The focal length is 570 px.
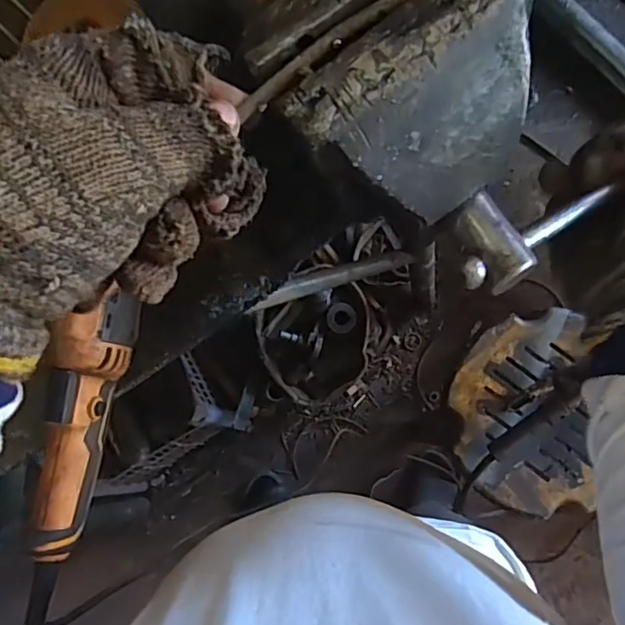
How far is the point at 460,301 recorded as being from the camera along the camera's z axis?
1281 mm

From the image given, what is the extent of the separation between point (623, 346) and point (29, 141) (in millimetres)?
326

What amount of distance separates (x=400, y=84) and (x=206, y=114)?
0.266 feet

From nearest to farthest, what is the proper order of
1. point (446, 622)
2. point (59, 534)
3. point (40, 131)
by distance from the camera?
1. point (40, 131)
2. point (446, 622)
3. point (59, 534)

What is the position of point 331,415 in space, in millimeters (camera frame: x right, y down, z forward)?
(53, 242, 1299)

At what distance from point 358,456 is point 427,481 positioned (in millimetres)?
165

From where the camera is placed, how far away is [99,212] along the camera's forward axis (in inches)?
8.59

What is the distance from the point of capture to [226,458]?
133.6 centimetres

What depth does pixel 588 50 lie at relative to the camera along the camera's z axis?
132.1cm

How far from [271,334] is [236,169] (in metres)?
0.971

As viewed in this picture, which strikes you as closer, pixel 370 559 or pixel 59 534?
pixel 370 559

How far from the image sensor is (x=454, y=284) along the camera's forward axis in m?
1.290

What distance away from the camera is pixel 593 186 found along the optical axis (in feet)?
1.161

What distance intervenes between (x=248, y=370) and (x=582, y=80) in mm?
1051

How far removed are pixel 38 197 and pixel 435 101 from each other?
6.29 inches

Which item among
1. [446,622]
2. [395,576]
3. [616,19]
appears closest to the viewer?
[446,622]

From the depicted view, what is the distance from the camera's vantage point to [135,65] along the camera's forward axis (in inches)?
9.40

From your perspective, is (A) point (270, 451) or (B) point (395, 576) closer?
(B) point (395, 576)

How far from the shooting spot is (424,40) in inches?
9.70

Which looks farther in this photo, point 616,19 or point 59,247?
point 616,19

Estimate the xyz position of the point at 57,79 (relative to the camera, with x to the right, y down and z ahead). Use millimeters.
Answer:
(-86, -80, 228)

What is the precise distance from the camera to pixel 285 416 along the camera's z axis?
132.9cm

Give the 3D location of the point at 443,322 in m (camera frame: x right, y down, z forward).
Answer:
(0.313, 0.028, 1.295)
